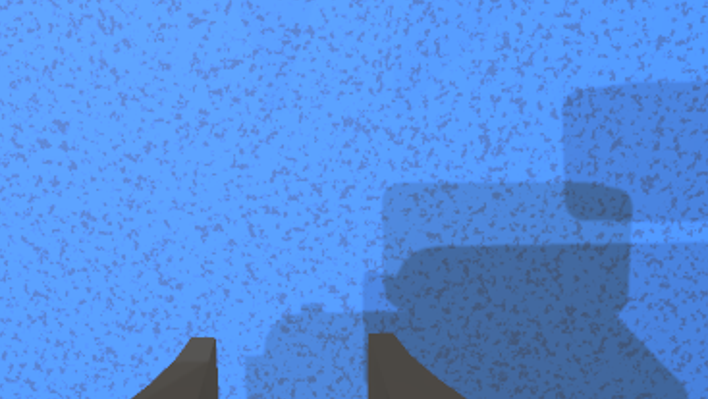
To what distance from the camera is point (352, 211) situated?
5.82 inches

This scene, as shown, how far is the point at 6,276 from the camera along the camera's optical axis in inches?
5.77

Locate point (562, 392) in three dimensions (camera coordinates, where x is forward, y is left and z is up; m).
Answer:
(0.161, -0.050, -0.047)

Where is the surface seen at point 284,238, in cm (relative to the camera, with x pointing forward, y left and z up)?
(14.8, 1.6, -0.9)

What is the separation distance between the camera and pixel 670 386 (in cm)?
16.2

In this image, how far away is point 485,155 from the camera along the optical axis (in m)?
0.147

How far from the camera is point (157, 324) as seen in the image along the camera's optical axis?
0.496 ft

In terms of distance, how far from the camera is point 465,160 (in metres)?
0.147

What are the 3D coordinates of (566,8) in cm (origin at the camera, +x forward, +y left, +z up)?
(14.1, -4.5, 4.1)

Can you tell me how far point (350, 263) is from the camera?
151mm

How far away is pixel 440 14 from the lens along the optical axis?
0.140m

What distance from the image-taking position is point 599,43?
14.3 centimetres
